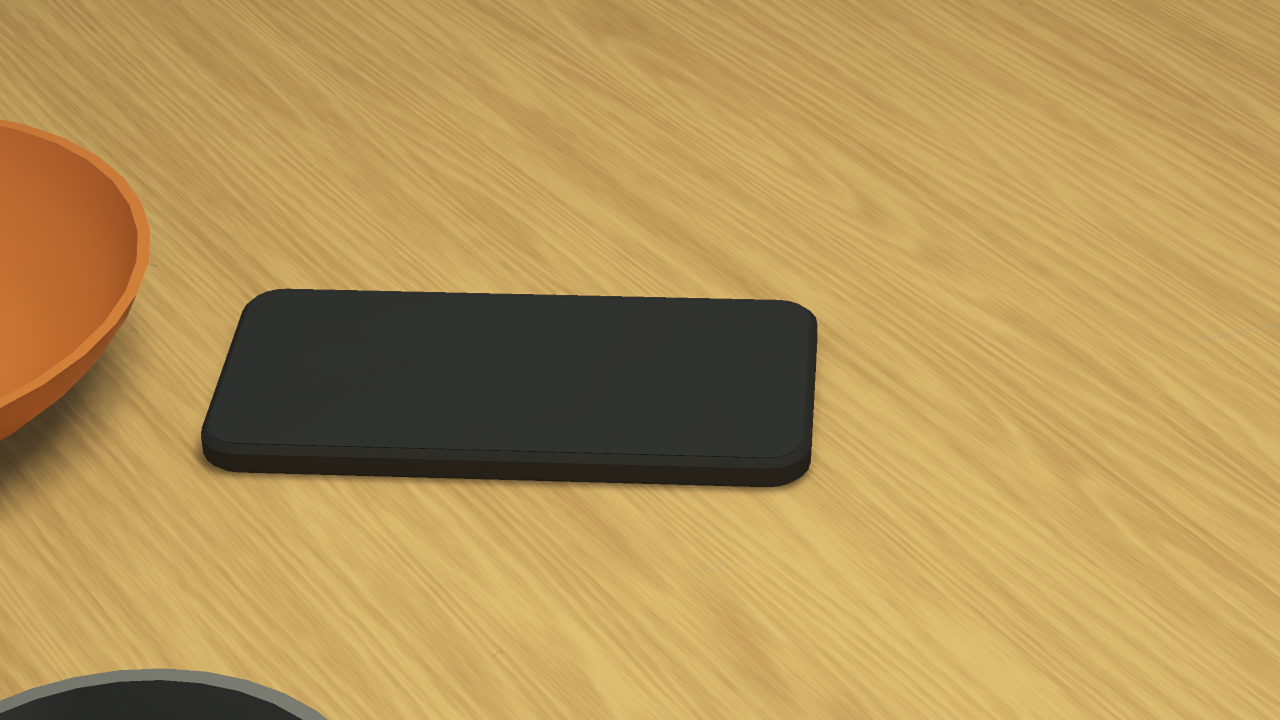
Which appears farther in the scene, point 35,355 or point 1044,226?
point 1044,226

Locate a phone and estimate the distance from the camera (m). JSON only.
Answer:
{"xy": [517, 388], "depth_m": 0.688}

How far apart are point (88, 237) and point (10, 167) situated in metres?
0.036

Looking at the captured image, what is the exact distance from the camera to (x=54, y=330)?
713 mm

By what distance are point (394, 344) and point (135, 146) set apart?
139 mm

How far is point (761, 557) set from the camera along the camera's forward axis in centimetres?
64.6

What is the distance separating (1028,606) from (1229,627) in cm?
4.3

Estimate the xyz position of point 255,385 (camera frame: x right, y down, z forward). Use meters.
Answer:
(-0.092, 0.006, 0.692)

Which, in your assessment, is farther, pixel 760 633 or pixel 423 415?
pixel 423 415

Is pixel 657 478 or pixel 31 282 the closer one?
pixel 657 478

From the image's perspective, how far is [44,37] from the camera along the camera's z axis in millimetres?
858

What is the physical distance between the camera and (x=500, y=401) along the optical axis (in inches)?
26.92

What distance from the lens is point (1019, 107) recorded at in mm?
808

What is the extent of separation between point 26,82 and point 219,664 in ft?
0.898

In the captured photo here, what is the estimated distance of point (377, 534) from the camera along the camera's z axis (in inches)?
25.84

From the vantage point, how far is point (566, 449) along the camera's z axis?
2.190 ft

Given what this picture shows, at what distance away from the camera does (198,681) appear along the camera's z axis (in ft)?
1.596

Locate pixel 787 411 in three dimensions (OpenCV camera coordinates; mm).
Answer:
(35, 12, 678)
